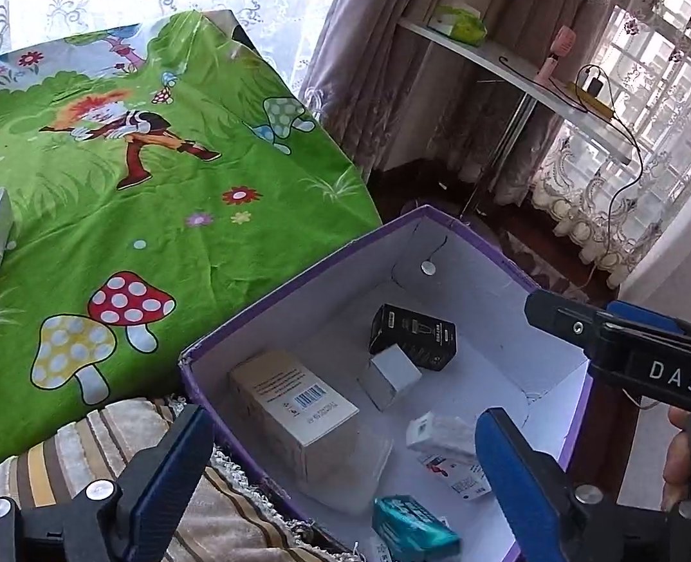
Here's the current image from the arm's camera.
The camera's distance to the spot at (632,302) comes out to 1258 mm.
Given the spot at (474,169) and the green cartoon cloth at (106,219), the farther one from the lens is the spot at (474,169).
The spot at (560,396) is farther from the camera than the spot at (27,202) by 78 mm.
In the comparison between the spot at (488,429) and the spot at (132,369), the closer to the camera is the spot at (488,429).
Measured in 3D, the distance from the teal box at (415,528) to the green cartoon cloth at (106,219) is 339 mm.
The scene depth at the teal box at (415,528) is 233 mm.
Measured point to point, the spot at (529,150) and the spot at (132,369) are 1633 mm apart.
